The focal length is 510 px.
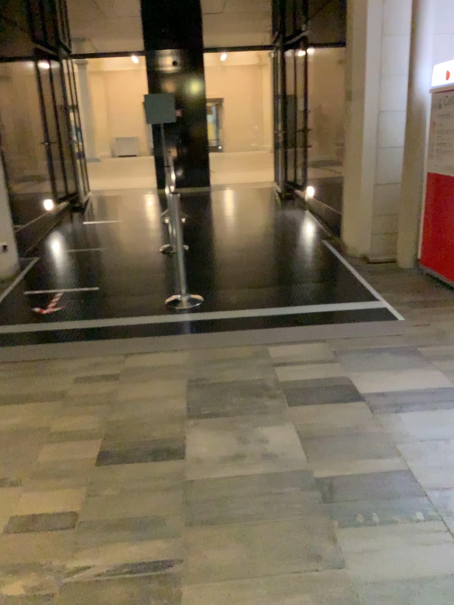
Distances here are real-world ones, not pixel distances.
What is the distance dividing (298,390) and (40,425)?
1.53 meters

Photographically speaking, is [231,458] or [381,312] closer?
[231,458]

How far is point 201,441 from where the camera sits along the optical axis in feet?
8.72

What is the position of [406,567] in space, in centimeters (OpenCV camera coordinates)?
(66, 99, 184)

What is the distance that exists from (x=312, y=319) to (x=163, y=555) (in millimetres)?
2572

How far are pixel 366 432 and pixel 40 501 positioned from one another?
5.35 feet

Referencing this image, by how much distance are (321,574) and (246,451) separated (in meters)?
0.80

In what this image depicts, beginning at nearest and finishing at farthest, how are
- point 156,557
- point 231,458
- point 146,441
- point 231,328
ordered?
point 156,557 → point 231,458 → point 146,441 → point 231,328

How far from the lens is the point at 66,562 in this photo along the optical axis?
6.35ft

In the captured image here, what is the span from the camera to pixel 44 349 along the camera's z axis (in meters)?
3.91

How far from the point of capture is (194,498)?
2242mm

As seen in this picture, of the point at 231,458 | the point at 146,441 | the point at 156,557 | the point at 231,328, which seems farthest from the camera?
the point at 231,328

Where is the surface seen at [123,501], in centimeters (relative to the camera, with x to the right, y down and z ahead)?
(-46, 91, 224)

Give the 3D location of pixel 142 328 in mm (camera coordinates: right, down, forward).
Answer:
(-697, 271, 4195)

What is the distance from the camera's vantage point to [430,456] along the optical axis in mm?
2436

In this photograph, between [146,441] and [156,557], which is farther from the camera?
[146,441]

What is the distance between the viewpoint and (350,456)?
2479mm

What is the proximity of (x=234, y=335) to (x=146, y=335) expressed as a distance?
0.71 metres

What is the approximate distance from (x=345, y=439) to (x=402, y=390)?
0.66 m

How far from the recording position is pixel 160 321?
4293 mm

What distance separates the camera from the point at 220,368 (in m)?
3.49

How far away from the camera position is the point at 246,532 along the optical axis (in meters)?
2.04
